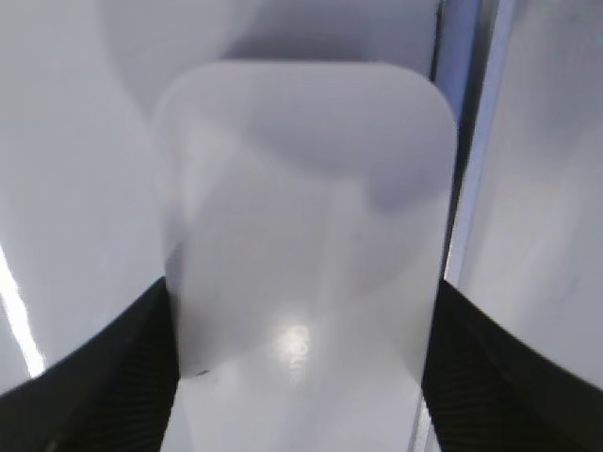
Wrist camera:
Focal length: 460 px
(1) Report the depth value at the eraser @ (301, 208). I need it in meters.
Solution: 0.097
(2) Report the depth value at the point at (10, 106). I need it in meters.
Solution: 0.136
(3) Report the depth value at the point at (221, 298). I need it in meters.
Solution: 0.104
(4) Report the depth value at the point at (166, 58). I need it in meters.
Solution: 0.129
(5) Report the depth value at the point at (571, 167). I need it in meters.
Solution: 0.165
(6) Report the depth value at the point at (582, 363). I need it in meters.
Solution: 0.216
